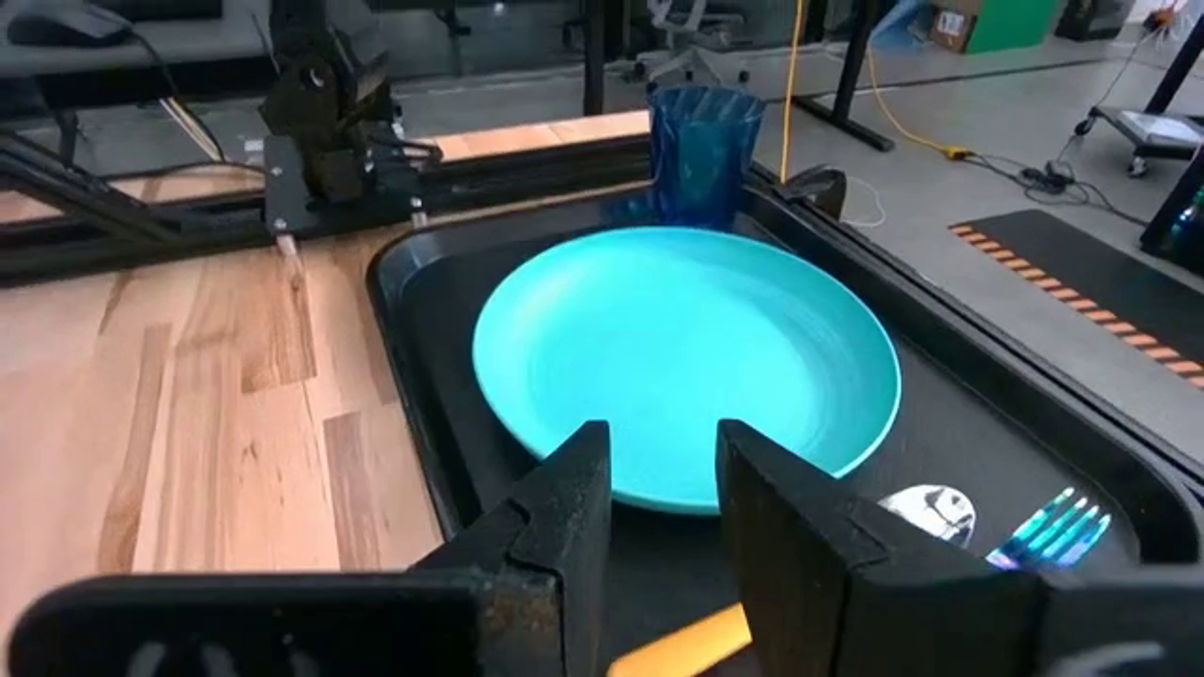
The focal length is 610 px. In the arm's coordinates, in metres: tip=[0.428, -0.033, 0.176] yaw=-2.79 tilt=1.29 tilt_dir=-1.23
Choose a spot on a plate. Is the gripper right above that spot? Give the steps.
Plate: at (663, 330)
Where the gripper would land: below the image
Offset right in the image ≈ 0.028 m
Offset up in the image ≈ 0.269 m
Image right, in the arm's axes = (cos(yaw), sin(yaw)) = (cos(-2.79), sin(-2.79)) = (-0.939, -0.344)
Image up, in the arm's axes = (-sin(yaw), cos(yaw)) = (0.344, -0.939)
Move = offset right × image right + offset up × image up = 0.028 × (-0.939, -0.344) + 0.269 × (0.344, -0.939) = (0.066, -0.262) m
New position = tip + move = (0.428, -0.033) + (0.066, -0.262) = (0.494, -0.295) m
Distance to move = √(0.066² + (-0.262)²) = 0.270 m
Lined up (within 0.02 m)? 0.270 ≥ 0.02, so no
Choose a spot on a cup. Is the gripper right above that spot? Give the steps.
Cup: at (704, 115)
Where the gripper would land: below the image
Offset right in the image ≈ 0.064 m
Offset up in the image ≈ 0.419 m
Image right, in the arm's axes = (cos(yaw), sin(yaw)) = (cos(-2.79), sin(-2.79)) = (-0.939, -0.344)
Image up, in the arm's axes = (-sin(yaw), cos(yaw)) = (0.344, -0.939)
Move = offset right × image right + offset up × image up = 0.064 × (-0.939, -0.344) + 0.419 × (0.344, -0.939) = (0.084, -0.415) m
New position = tip + move = (0.428, -0.033) + (0.084, -0.415) = (0.512, -0.448) m
Distance to move = √(0.084² + (-0.415)²) = 0.423 m
Lined up (within 0.02 m)? 0.423 ≥ 0.02, so no
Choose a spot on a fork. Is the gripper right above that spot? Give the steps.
Fork: at (1056, 536)
Where the gripper would land: below the image
Offset right in the image ≈ 0.210 m
Offset up in the image ≈ 0.103 m
Image right, in the arm's axes = (cos(yaw), sin(yaw)) = (cos(-2.79), sin(-2.79)) = (-0.939, -0.344)
Image up, in the arm's axes = (-sin(yaw), cos(yaw)) = (0.344, -0.939)
Move = offset right × image right + offset up × image up = 0.210 × (-0.939, -0.344) + 0.103 × (0.344, -0.939) = (-0.162, -0.169) m
New position = tip + move = (0.428, -0.033) + (-0.162, -0.169) = (0.266, -0.202) m
Distance to move = √((-0.162)² + (-0.169)²) = 0.234 m
Lined up (within 0.02 m)? 0.234 ≥ 0.02, so no
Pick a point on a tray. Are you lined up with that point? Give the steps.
Tray: at (998, 435)
Where the gripper would land: below the image
Offset right in the image ≈ 0.226 m
Offset up in the image ≈ 0.182 m
Image right, in the arm's axes = (cos(yaw), sin(yaw)) = (cos(-2.79), sin(-2.79)) = (-0.939, -0.344)
Image up, in the arm's axes = (-sin(yaw), cos(yaw)) = (0.344, -0.939)
Move = offset right × image right + offset up × image up = 0.226 × (-0.939, -0.344) + 0.182 × (0.344, -0.939) = (-0.150, -0.249) m
New position = tip + move = (0.428, -0.033) + (-0.150, -0.249) = (0.278, -0.282) m
Distance to move = √((-0.150)² + (-0.249)²) = 0.291 m
Lined up (within 0.02 m)? 0.291 ≥ 0.02, so no
